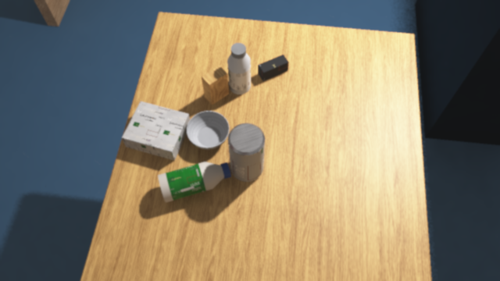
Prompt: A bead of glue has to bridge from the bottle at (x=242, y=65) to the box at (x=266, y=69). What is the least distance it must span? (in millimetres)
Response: 27

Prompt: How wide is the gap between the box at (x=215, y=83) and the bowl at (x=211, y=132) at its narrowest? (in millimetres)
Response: 35

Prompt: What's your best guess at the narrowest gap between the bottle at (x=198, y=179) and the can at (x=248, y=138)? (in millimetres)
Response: 5

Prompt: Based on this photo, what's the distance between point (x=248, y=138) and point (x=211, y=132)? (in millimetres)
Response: 165

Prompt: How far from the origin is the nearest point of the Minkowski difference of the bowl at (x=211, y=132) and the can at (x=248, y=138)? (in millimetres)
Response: 30

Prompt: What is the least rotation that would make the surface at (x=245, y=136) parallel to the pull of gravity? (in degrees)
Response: 90

